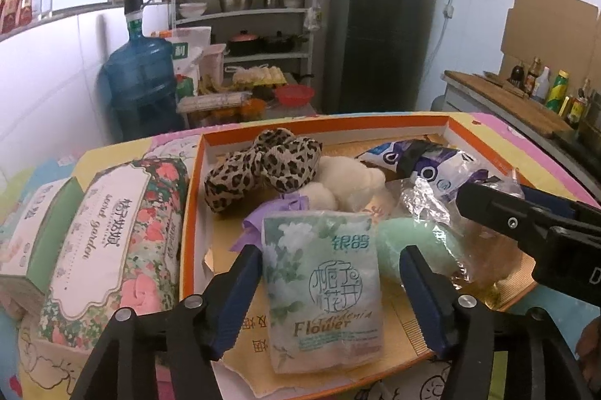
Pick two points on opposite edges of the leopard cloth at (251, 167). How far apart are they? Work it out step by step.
Real span: about 8.6 cm
Edges: (203, 181), (322, 149)
Span in pixels = sqrt((322 - 203)^2 + (181 - 149)^2) = 123 px
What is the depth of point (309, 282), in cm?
11.0
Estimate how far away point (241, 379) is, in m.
0.10
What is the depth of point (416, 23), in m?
1.61
